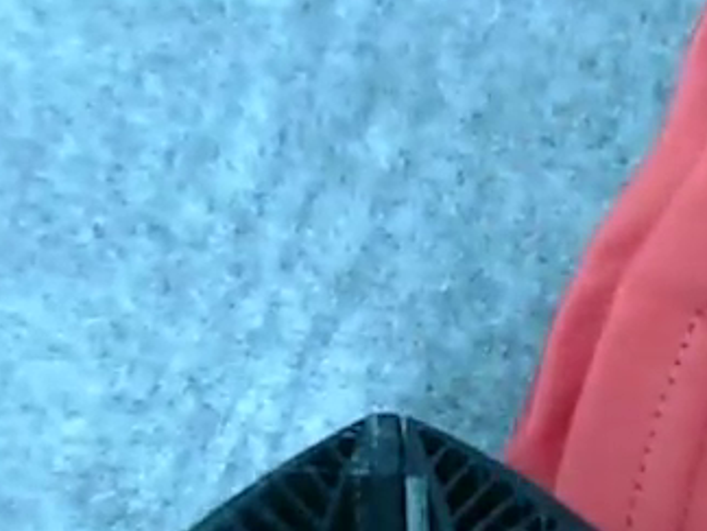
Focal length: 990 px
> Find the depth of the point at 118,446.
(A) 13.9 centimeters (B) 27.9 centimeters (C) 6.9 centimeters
A
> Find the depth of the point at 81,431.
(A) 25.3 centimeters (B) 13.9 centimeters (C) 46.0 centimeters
B
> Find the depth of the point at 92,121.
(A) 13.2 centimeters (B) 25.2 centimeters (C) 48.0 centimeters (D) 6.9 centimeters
A
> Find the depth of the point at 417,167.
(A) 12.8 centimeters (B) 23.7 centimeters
A
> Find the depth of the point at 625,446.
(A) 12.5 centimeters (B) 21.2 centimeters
A
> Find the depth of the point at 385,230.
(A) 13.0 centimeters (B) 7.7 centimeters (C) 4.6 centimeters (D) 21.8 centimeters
A
